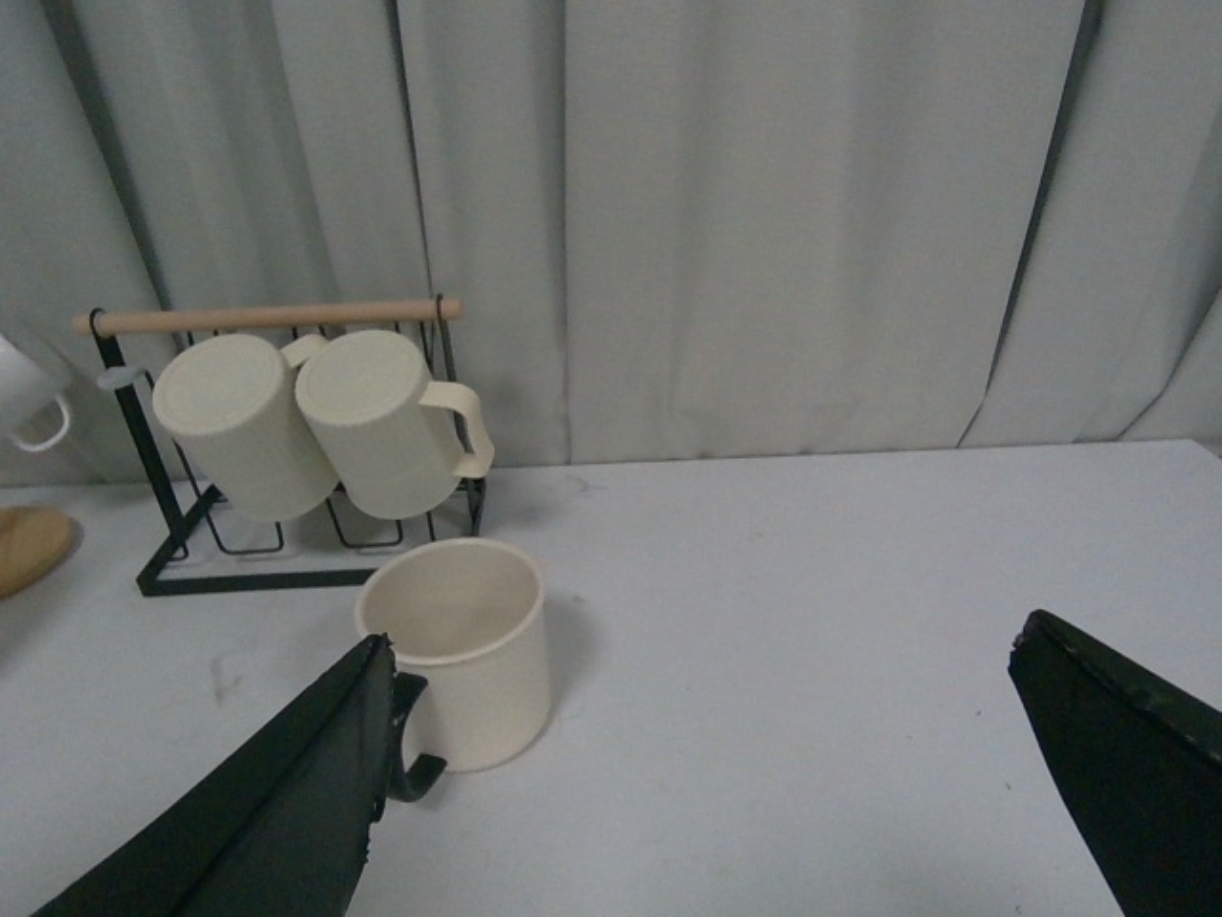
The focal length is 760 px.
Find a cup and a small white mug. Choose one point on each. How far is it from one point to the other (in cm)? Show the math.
Cup: pixel (455, 602), depth: about 43.6 cm
Small white mug: pixel (371, 402), depth: about 42.2 cm
Offset across the image: about 12.2 cm
Depth offset = 43.6 - 42.2 = 1.4 cm
Straight-line distance = sqrt(offset across the image^2 + depth offset^2) = sqrt(12.2^2 + 1.4^2) = 12.3 cm
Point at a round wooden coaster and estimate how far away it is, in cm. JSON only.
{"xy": [35, 533], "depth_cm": 56.1}
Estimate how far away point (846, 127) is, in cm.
48.6
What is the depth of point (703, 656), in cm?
45.8
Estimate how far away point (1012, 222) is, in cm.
51.8
